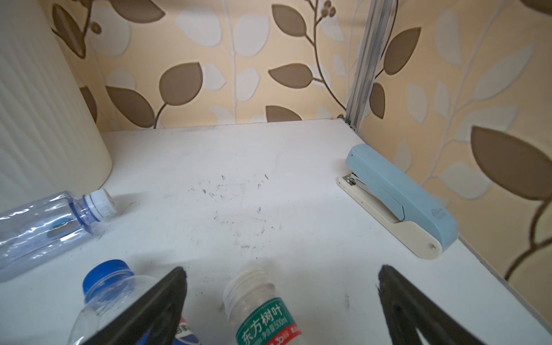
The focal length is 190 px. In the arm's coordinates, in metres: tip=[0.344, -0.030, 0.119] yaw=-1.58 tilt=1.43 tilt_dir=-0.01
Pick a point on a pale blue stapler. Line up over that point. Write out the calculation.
Pale blue stapler: pixel (386, 192)
Where the gripper would land: (280, 328)
Offset right in the image ≈ 0.132 m
Offset up in the image ≈ 0.136 m
Image right, in the arm's axes = (cos(yaw), sin(yaw)) = (cos(-1.58), sin(-1.58)) = (-0.009, -1.000)
Image up, in the arm's axes = (-sin(yaw), cos(yaw)) = (1.000, -0.009)
Move = offset right × image right + offset up × image up = 0.132 × (-0.009, -1.000) + 0.136 × (1.000, -0.009) = (0.135, -0.133) m
Target = tip + move = (0.344, -0.030) + (0.135, -0.133) = (0.479, -0.163) m
Length of the move = √(0.135² + (-0.133)²) = 0.190 m
Lined up before moving (within 0.02 m)? 0.190 ≥ 0.02, so no
